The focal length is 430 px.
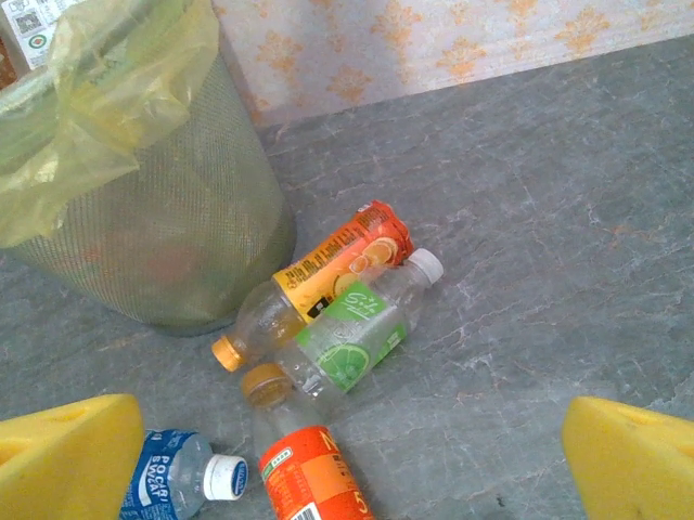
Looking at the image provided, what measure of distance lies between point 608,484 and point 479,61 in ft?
1.79

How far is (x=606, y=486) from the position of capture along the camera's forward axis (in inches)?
3.14

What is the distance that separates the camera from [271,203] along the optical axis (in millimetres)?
407

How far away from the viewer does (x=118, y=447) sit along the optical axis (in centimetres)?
8.5

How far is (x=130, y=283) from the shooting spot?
1.073ft

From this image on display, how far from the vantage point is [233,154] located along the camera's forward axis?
334 mm

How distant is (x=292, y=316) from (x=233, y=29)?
1.153 ft

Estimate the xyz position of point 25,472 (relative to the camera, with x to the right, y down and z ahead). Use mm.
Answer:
(-48, 32, 62)

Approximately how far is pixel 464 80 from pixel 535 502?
0.48m

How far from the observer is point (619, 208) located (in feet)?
1.31

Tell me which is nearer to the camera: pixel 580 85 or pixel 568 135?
pixel 568 135

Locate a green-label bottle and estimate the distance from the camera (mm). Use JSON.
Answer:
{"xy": [352, 330], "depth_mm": 334}

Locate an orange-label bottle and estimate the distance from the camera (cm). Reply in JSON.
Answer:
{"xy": [326, 265], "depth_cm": 37.3}

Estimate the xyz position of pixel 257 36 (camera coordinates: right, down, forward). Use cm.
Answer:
(-11.1, -26.0, 49.7)

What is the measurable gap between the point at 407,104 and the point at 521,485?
0.45 meters

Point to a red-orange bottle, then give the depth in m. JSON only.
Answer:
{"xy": [316, 477], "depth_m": 0.282}

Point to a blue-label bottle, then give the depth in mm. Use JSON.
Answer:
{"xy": [175, 481], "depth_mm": 307}

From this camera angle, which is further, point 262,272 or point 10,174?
point 262,272

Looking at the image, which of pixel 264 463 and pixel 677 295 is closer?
pixel 264 463

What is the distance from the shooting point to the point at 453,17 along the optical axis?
19.04 inches

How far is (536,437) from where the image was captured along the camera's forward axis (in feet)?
1.03
